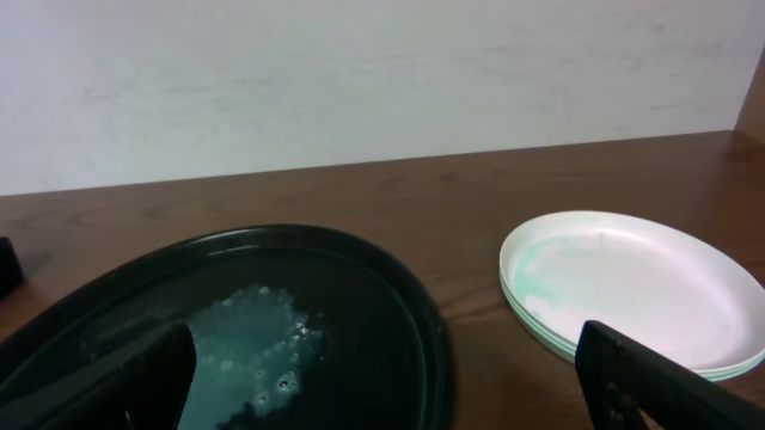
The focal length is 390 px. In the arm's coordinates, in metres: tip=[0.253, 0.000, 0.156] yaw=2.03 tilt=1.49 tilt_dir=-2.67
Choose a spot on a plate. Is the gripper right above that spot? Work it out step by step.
Plate: at (601, 266)
Spot straight below the gripper: below the image
Gap right in the image ≈ 0.182 m
Gap up in the image ≈ 0.214 m
Image right, in the arm's axes = (cos(yaw), sin(yaw)) = (cos(2.03), sin(2.03)) = (-0.443, 0.896)
Image up, in the arm's axes = (-sin(yaw), cos(yaw)) = (-0.896, -0.443)
Move = gap right × image right + gap up × image up = 0.182 × (-0.443, 0.896) + 0.214 × (-0.896, -0.443) = (-0.272, 0.068) m
Target = tip + move = (0.253, 0.000) + (-0.272, 0.068) = (-0.019, 0.068) m
Distance to move = √((-0.272)² + 0.068²) = 0.280 m
Lined up (within 0.02 m)? 0.280 ≥ 0.02, so no
